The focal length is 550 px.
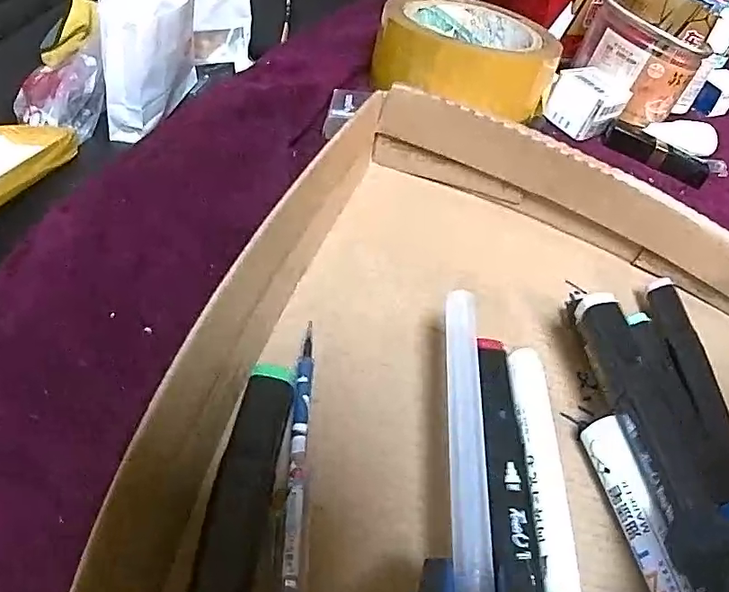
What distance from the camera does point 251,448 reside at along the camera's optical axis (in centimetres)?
13.7

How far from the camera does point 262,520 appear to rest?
0.423ft

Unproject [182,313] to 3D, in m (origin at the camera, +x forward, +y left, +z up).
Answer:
(0.190, 0.065, -0.003)

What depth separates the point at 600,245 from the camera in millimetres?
236

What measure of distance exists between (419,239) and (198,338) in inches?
4.38

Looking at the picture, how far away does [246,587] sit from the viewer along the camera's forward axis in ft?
0.378

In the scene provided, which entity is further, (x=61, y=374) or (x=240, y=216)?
(x=240, y=216)

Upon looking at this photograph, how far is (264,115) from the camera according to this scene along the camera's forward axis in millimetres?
273

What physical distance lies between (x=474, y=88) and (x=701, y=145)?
18.6 centimetres

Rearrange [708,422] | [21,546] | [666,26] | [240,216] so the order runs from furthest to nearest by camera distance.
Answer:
[666,26] > [240,216] > [708,422] > [21,546]

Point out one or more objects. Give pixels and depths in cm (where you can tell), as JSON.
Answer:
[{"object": "clear pen", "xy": [469, 508]}, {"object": "box", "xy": [264, 294], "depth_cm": 16.6}]

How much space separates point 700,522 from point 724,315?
6.21 inches

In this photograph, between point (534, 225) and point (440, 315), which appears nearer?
point (440, 315)

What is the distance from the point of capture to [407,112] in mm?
227

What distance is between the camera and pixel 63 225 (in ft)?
0.704

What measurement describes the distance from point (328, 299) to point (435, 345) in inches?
1.57

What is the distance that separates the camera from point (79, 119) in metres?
0.792

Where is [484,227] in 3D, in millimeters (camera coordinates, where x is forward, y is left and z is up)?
(229, -49, 30)
